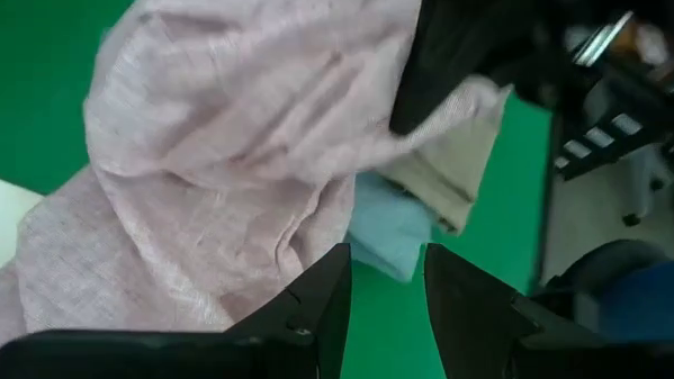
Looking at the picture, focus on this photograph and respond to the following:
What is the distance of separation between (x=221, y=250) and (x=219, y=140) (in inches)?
2.63

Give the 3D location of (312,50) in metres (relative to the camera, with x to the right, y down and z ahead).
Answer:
(-0.013, -0.076, 0.200)

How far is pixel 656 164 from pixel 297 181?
2647 mm

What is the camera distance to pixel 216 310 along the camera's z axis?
0.644ft

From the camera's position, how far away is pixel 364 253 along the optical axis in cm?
27.0

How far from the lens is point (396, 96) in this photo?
7.29 inches

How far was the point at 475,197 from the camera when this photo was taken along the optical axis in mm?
283

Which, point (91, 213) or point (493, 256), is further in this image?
point (493, 256)

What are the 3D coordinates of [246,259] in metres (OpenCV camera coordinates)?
(-0.056, 0.043, 0.226)

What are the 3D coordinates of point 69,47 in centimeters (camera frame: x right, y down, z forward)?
(-20.9, -11.1, 28.7)

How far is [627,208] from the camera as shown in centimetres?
182.1

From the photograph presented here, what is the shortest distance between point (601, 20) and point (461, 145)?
144mm

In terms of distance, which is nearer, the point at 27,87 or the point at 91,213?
the point at 91,213

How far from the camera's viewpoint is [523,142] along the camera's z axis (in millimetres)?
437

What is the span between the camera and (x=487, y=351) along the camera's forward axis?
0.064 m

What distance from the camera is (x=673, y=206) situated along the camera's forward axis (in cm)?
197.8

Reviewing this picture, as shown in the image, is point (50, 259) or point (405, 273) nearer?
point (50, 259)

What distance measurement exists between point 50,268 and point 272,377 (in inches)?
8.41

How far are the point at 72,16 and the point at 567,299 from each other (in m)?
0.474

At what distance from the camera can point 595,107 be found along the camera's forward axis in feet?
0.667

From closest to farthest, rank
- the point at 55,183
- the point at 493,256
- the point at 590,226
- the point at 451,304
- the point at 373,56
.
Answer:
the point at 451,304
the point at 373,56
the point at 55,183
the point at 493,256
the point at 590,226

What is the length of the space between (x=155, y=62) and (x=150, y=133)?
3.7cm

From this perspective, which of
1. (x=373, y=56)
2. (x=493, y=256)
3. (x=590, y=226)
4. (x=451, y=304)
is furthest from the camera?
(x=590, y=226)
